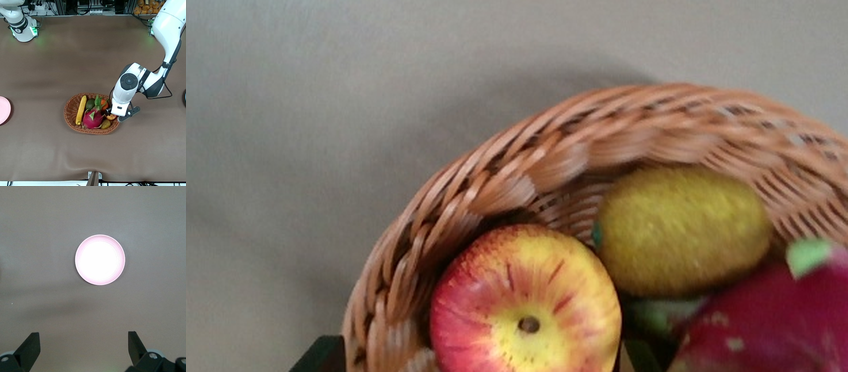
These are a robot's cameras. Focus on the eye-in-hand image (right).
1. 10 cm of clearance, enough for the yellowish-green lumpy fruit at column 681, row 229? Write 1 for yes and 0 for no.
1
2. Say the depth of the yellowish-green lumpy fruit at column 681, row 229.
Depth: 18.7 cm.
